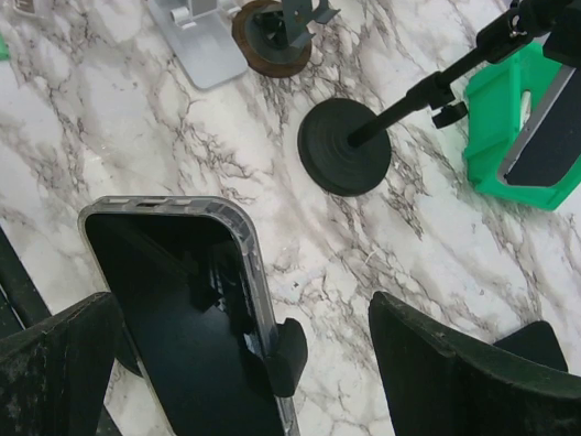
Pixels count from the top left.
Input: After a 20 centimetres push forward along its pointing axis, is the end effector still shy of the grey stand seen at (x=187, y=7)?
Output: yes
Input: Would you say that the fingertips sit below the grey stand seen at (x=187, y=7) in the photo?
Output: yes
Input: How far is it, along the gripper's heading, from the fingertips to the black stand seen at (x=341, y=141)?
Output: 30.5 centimetres
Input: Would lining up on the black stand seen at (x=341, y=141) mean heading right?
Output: yes
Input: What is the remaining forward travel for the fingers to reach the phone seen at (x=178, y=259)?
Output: 1.6 centimetres
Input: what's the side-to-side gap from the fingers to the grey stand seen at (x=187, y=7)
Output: left 5.9 centimetres
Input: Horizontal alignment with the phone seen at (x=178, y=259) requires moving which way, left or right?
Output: left
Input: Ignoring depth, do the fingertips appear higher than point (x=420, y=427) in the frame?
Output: yes
